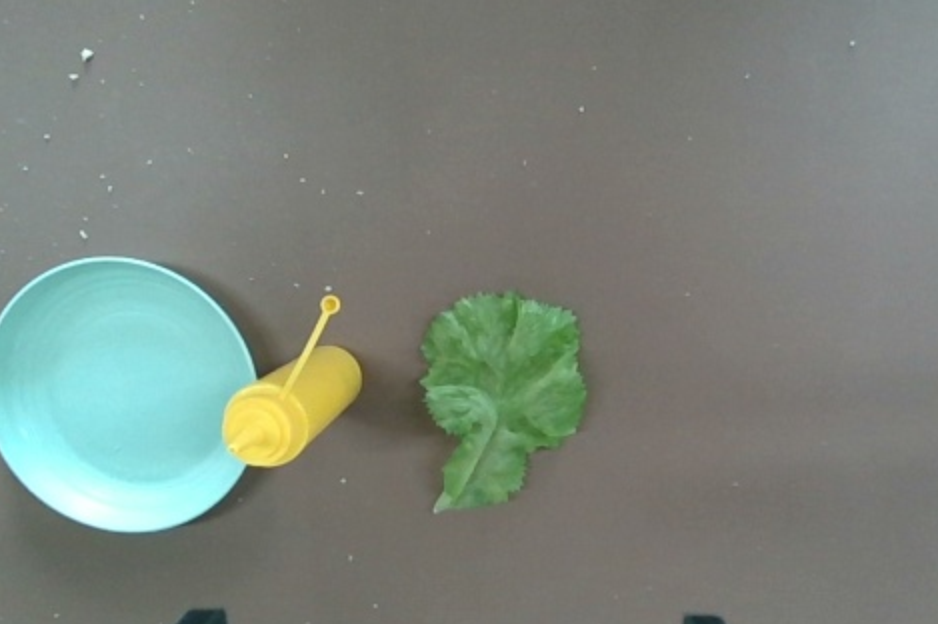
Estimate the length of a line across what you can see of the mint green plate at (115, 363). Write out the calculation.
Physical span ≈ 19.5 cm
Edge pixels: (98, 527), (132, 261)
Span in the image = √((132 − 98)² + (527 − 261)²) = 268 px
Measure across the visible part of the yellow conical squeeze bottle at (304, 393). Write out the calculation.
Physical span ≈ 4.2 cm
Edge pixels: (278, 370), (332, 419)
Span in the image = √((332 − 278)² + (419 − 370)²) = 73 px
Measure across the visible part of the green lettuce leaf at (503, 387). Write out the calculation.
Physical span ≈ 14.3 cm
Edge pixels: (493, 295), (515, 492)
Span in the image = √((515 − 493)² + (492 − 295)²) = 198 px
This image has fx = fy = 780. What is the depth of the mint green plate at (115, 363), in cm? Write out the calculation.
Distance = focal length × physical span ÷ span in the image = 780 × 19.5 ÷ 268 = 56.8 cm
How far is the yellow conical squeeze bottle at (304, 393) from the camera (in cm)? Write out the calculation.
Distance = focal length × physical span ÷ span in the image = 780 × 4.2 ÷ 73 = 44.9 cm
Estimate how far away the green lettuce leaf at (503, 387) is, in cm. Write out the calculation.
Distance = focal length × physical span ÷ span in the image = 780 × 14.3 ÷ 198 = 56.3 cm
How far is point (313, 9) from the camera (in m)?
0.520
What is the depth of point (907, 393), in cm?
55.3
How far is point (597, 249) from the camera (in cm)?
54.2
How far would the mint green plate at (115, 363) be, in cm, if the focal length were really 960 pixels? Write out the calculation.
Distance = focal length × physical span ÷ span in the image = 960 × 19.5 ÷ 268 = 69.9 cm
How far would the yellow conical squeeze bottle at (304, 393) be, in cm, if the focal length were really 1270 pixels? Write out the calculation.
Distance = focal length × physical span ÷ span in the image = 1270 × 4.2 ÷ 73 = 73.1 cm
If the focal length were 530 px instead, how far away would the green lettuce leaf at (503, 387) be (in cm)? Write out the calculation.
Distance = focal length × physical span ÷ span in the image = 530 × 14.3 ÷ 198 = 38.3 cm
